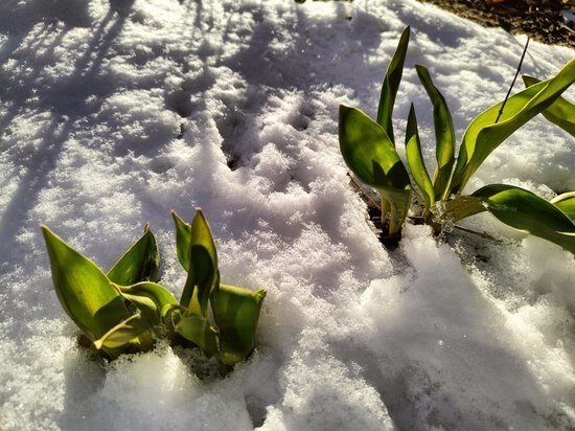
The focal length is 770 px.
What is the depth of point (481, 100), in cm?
78.6
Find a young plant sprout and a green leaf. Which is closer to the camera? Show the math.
Young plant sprout: pixel (151, 303), depth ≈ 53.3 cm
Green leaf: pixel (440, 134), depth ≈ 63.4 cm
Compare the depths: 53.3 < 63.4
Closer: young plant sprout
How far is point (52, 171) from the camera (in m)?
0.679
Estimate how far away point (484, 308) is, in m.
0.615
